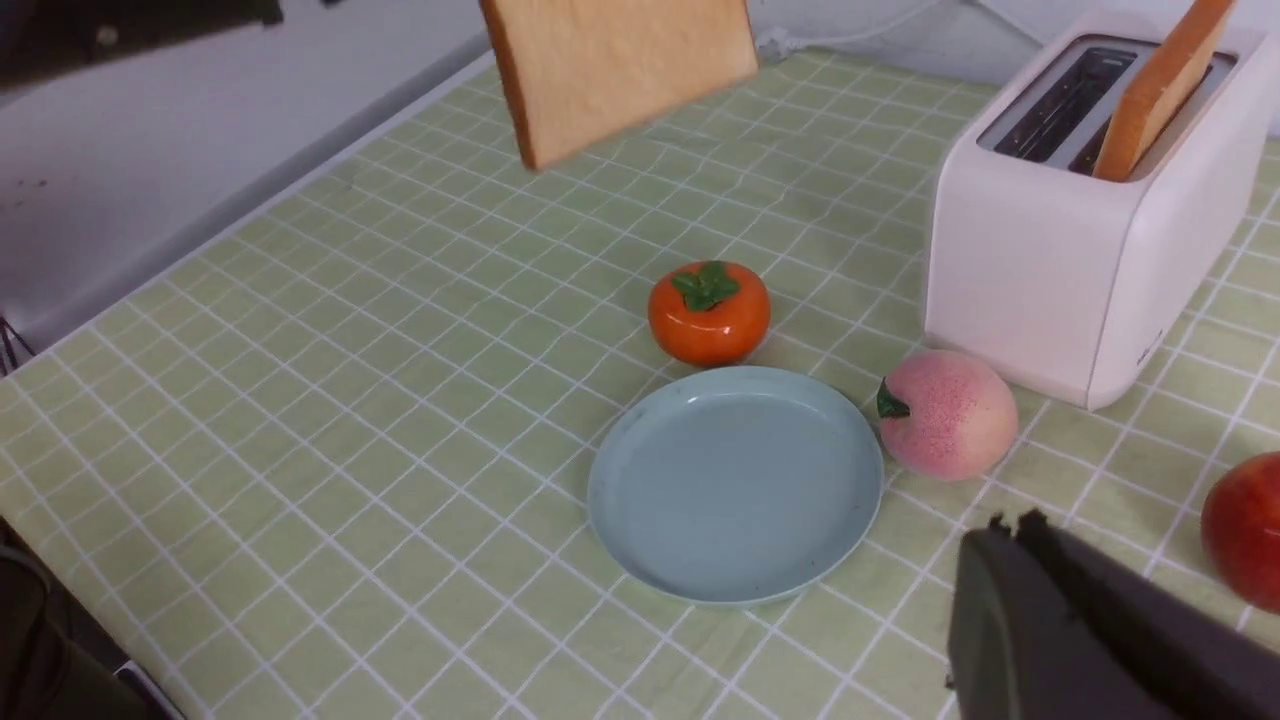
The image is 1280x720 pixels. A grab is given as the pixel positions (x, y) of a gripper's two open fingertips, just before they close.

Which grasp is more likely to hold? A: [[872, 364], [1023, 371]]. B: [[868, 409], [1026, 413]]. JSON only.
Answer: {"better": "B", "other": "slips"}

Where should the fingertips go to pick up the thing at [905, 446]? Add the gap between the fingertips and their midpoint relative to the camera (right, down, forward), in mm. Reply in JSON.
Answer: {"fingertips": [[868, 403], [1025, 426]], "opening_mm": 90, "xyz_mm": [171, 23, 544]}

